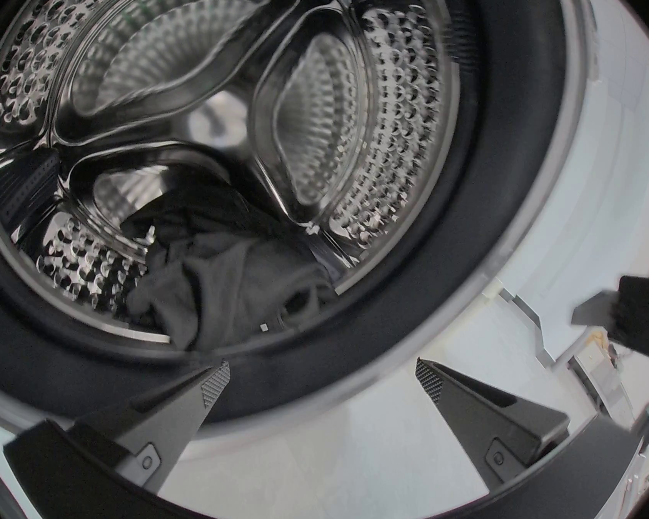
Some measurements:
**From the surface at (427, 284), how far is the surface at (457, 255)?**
They're about 3 centimeters apart.

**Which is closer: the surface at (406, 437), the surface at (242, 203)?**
The surface at (242, 203) is closest.

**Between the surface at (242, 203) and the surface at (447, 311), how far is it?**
approx 22 centimeters

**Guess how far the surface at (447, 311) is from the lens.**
Looks like 13 centimeters.

